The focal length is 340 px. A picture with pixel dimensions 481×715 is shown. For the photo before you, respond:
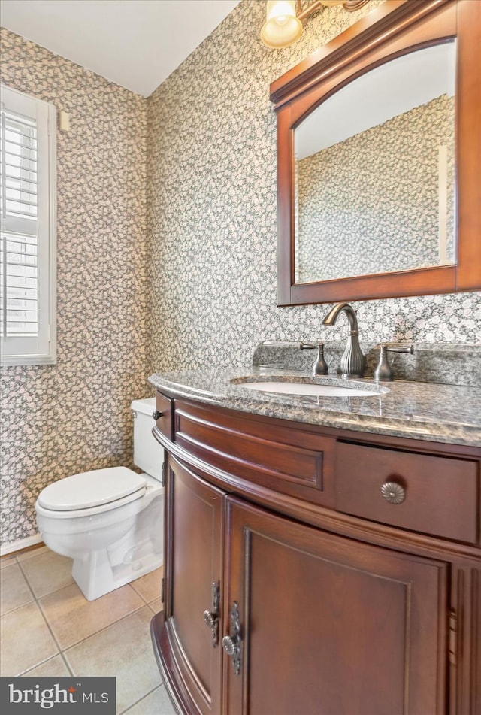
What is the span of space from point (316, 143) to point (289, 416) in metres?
1.14

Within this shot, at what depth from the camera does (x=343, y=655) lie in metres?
0.57

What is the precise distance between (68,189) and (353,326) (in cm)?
177

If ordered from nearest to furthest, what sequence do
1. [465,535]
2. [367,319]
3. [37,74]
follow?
[465,535]
[367,319]
[37,74]

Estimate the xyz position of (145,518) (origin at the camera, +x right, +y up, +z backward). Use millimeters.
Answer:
(-459, -777, -1620)

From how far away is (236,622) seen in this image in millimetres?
729

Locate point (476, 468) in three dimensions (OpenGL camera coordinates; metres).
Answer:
(0.31, -0.14, -0.43)

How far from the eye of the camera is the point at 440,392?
78cm

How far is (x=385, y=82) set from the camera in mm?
1067

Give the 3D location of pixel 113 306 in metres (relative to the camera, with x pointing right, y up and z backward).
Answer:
(-0.79, 0.32, -2.08)

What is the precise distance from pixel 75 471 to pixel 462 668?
1.97 meters

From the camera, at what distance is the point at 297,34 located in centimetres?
120

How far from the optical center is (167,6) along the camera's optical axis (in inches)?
61.6

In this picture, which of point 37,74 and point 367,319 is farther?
point 37,74

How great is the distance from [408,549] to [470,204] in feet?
2.92

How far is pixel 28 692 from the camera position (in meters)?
1.08

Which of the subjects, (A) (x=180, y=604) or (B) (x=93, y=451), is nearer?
(A) (x=180, y=604)

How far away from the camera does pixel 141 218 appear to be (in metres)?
2.19

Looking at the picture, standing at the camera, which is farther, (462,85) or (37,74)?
(37,74)

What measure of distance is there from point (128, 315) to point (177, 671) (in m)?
1.75

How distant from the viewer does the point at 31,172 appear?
175 centimetres

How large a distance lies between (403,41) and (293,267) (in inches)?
28.7

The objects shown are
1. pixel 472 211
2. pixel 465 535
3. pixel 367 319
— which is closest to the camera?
pixel 465 535
